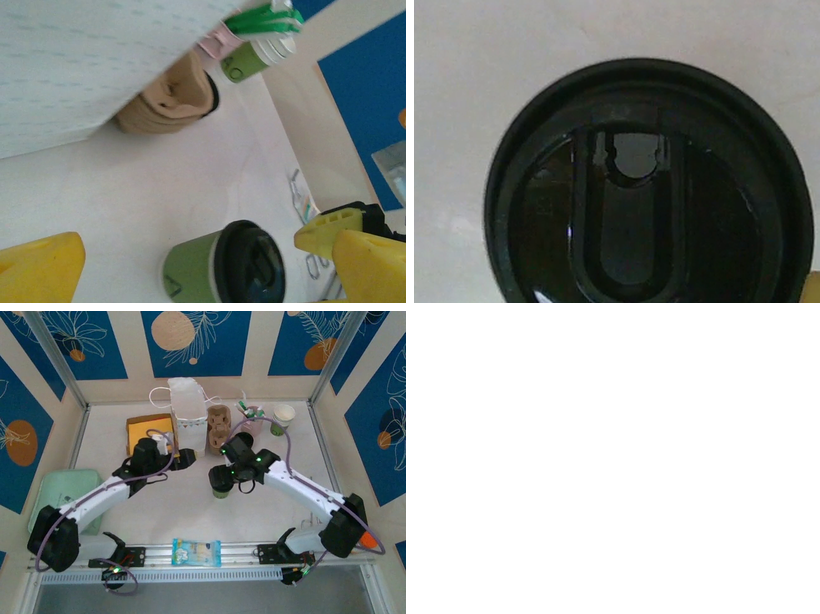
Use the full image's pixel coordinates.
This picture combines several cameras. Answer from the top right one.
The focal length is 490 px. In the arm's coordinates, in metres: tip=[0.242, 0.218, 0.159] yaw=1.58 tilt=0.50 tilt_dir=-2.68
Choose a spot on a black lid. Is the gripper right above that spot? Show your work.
Black lid: at (645, 219)
Where the gripper would land: (625, 257)
Gap right in the image ≈ 0.005 m
Gap up in the image ≈ 0.010 m
Image right, in the arm's axes = (cos(yaw), sin(yaw)) = (cos(1.58), sin(1.58)) = (-0.009, 1.000)
Image up, in the arm's axes = (-sin(yaw), cos(yaw)) = (-1.000, -0.009)
Move = gap right × image right + gap up × image up = 0.005 × (-0.009, 1.000) + 0.010 × (-1.000, -0.009) = (-0.010, 0.005) m
Goal = tip + move = (0.242, 0.218) + (-0.010, 0.005) = (0.232, 0.223) m
Distance to move = √((-0.010)² + 0.005²) = 0.011 m
Lined up (within 0.02 m)? 0.011 < 0.02, so yes
